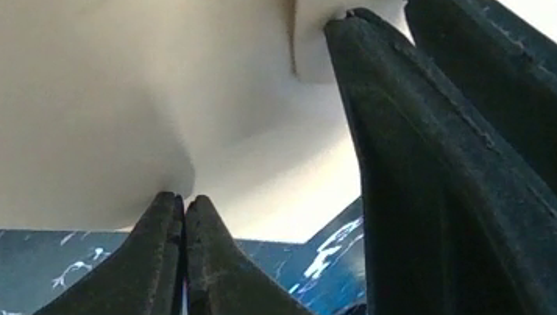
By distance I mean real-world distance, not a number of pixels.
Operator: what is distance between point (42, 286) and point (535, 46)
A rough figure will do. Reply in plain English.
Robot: Just about 4 inches.
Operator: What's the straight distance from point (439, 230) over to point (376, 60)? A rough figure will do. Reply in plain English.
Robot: Estimated: 1 inch.
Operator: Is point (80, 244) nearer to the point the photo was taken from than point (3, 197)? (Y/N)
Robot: N
